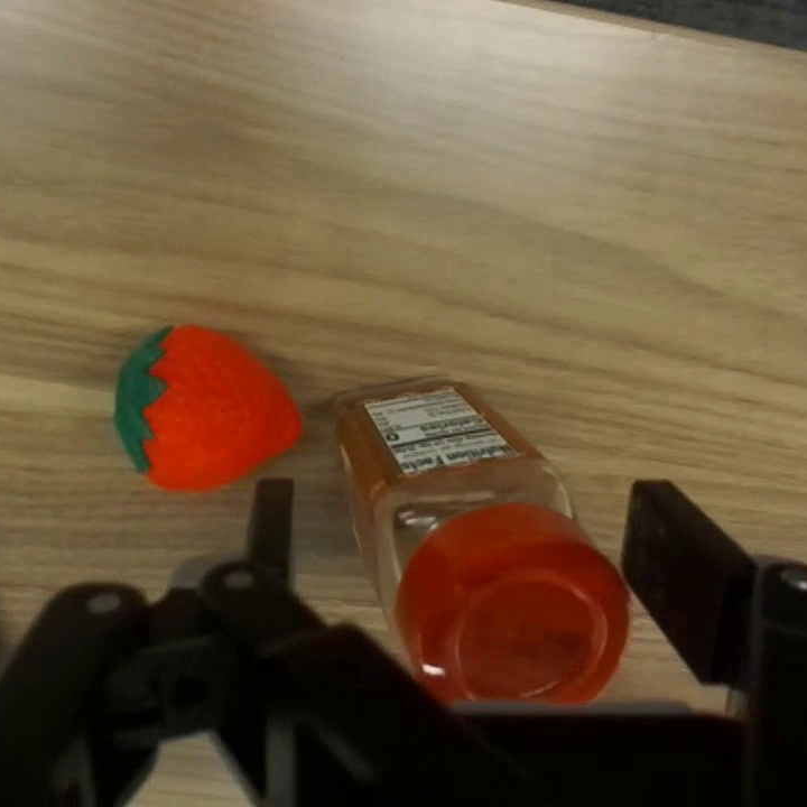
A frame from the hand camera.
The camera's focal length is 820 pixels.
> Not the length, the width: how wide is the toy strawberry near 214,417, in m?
0.041 m
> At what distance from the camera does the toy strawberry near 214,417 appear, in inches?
8.0 in
